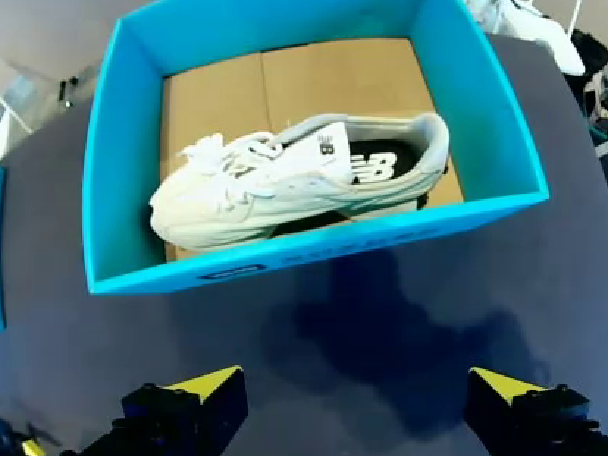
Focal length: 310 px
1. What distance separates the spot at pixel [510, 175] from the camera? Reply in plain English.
Around 233 millimeters.
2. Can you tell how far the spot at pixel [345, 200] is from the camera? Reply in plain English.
Maybe 239 millimeters.
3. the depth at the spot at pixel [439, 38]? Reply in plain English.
About 293 millimeters from the camera.
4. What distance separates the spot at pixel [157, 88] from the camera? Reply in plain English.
358 millimeters or so.
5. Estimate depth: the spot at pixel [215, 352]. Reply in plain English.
Roughly 316 millimeters.
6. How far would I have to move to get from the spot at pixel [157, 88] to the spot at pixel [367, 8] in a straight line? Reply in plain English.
It comes to 288 millimeters.
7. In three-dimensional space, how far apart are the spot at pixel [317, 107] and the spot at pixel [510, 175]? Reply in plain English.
I get 231 millimeters.
